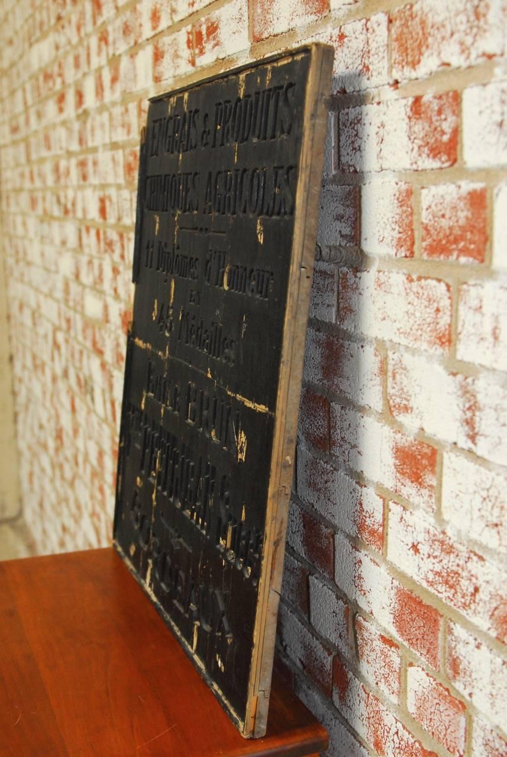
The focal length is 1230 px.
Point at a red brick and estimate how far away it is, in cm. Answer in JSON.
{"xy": [387, 600], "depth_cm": 134.3}
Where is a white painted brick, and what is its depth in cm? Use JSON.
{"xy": [396, 308], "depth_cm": 127.6}
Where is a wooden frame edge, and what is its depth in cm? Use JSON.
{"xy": [290, 383], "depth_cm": 131.1}
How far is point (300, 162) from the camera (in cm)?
127.0
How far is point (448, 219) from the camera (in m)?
1.19
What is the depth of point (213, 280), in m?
1.47
